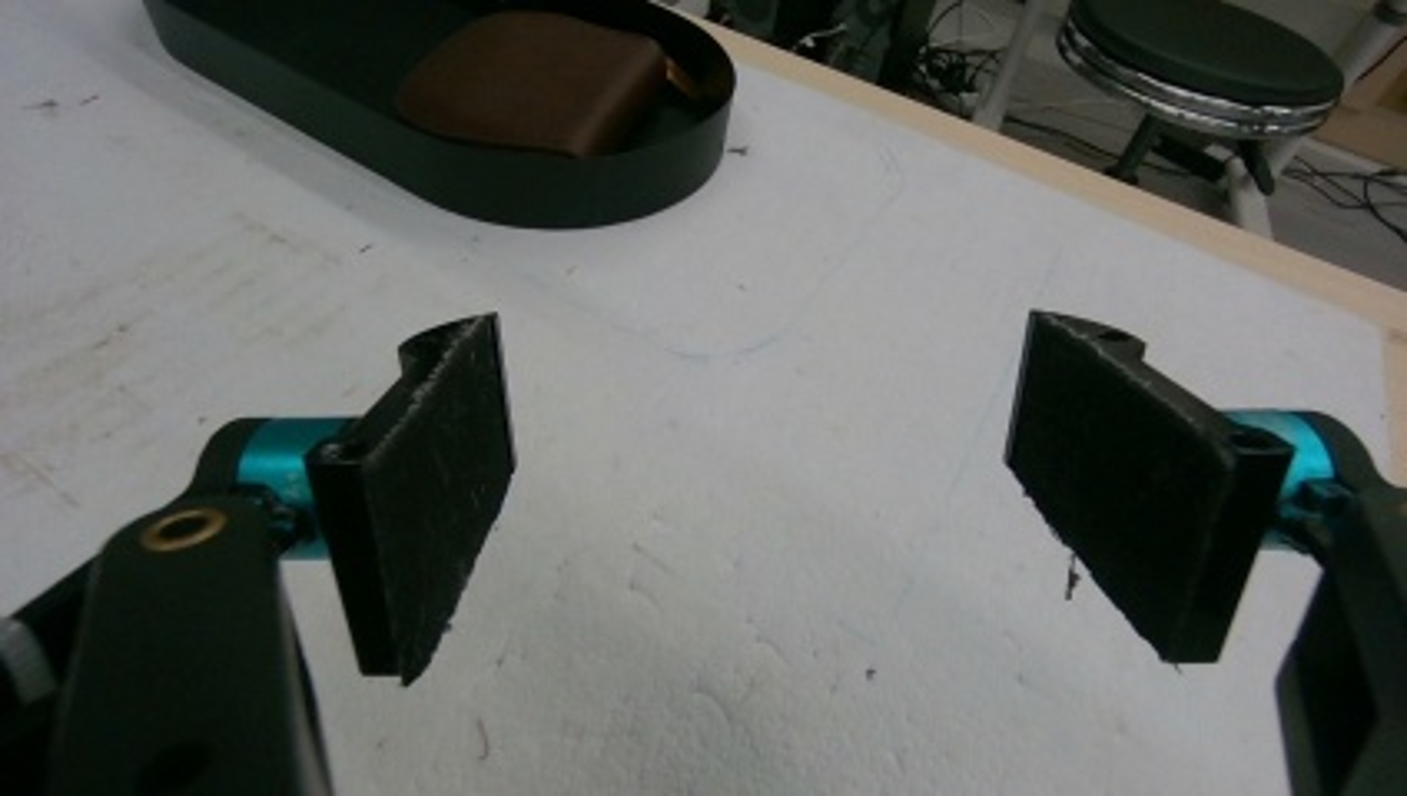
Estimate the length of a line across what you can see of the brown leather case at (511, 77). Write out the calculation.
Actual size ≈ 9.3 cm
Opposite edges: (421, 64), (654, 98)
Size in pixels = sqrt((654 - 421)^2 + (98 - 64)^2) = 235 px
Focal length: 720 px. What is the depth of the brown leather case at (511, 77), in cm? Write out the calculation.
Depth = focal length * actual size / size in pixels = 720 * 9.3 / 235 = 28.5 cm
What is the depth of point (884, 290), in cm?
26.8
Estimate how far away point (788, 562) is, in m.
0.188
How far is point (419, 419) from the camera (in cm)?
8.3
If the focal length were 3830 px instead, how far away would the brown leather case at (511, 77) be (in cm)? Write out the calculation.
Depth = focal length * actual size / size in pixels = 3830 * 9.3 / 235 = 151.6 cm
